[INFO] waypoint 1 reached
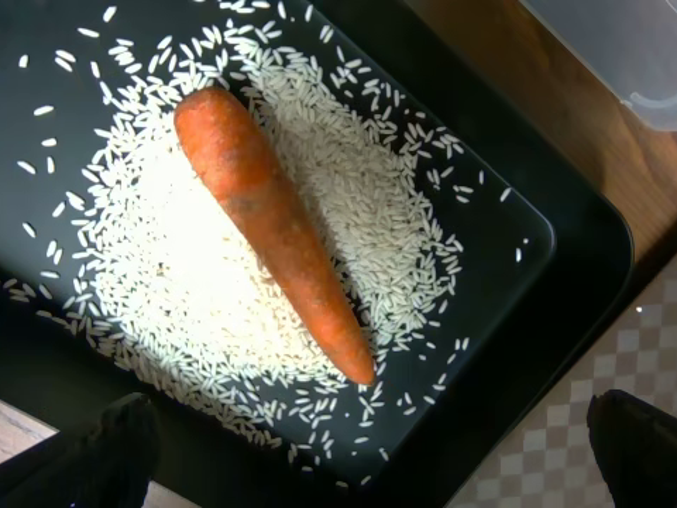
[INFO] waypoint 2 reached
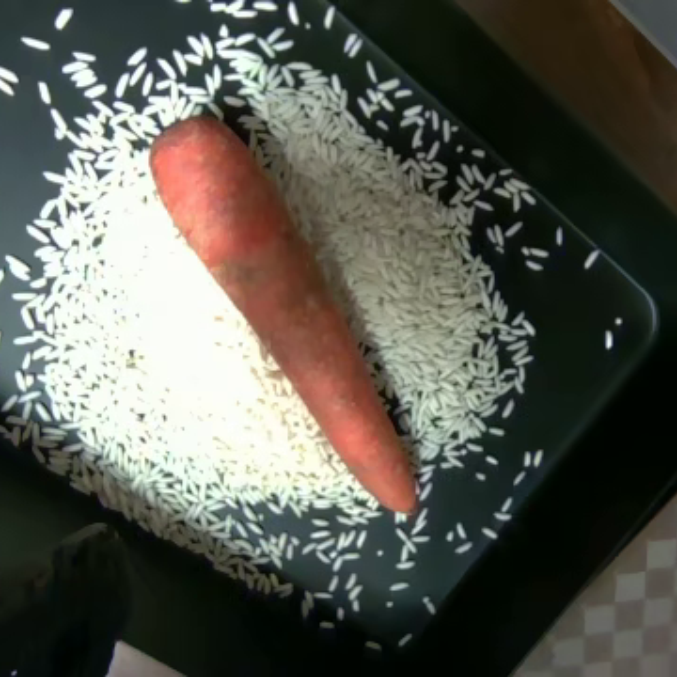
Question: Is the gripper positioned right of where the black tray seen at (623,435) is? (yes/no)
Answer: No

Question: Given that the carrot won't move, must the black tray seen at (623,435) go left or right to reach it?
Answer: Left

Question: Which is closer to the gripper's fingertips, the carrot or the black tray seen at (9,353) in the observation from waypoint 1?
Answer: The carrot

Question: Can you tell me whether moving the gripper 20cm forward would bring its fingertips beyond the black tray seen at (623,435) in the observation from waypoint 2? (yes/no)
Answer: Yes

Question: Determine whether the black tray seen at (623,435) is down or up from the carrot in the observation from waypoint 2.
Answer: Down

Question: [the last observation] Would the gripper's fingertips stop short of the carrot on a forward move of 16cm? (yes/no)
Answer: No

